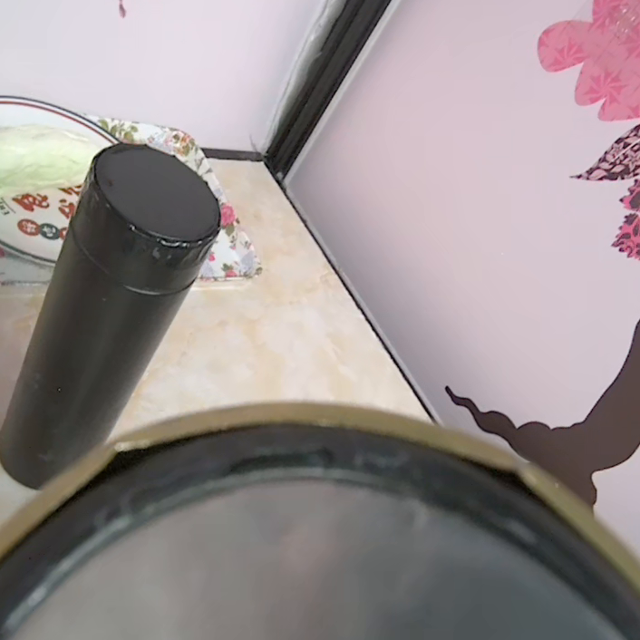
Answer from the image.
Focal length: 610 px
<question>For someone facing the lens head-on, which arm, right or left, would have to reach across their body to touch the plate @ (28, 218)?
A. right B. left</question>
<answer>B</answer>
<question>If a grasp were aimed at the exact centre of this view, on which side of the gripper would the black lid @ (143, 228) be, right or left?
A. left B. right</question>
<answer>A</answer>
